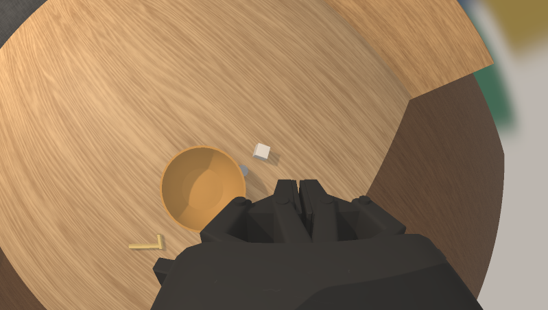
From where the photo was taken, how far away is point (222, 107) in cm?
34.3

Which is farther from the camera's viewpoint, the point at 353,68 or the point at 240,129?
the point at 353,68

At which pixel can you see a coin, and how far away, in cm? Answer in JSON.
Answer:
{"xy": [244, 169], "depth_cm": 33.7}

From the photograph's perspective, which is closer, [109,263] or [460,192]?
[109,263]

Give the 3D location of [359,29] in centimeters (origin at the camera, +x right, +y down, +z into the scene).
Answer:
(23.5, -35.0, 49.0)

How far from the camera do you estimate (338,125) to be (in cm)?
41.6

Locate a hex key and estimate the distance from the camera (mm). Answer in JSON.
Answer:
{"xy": [149, 245], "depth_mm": 264}

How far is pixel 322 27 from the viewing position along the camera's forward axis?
453 mm

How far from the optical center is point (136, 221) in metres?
0.269

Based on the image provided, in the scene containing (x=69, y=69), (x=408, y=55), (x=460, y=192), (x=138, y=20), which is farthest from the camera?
(x=460, y=192)

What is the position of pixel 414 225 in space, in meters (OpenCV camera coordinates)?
(1.084, 0.548, 1.341)

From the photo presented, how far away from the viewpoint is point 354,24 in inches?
19.18

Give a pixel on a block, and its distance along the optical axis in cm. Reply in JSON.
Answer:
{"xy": [261, 151], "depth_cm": 33.2}

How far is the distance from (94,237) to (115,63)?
0.981 feet

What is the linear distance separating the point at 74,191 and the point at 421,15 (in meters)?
0.778

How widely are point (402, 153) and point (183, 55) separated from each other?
1538 mm

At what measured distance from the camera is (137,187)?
27.8cm

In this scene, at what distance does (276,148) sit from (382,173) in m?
1.166

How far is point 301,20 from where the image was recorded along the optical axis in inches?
17.13

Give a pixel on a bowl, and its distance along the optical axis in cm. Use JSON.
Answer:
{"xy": [199, 185], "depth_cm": 30.8}

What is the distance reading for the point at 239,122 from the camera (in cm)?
34.9
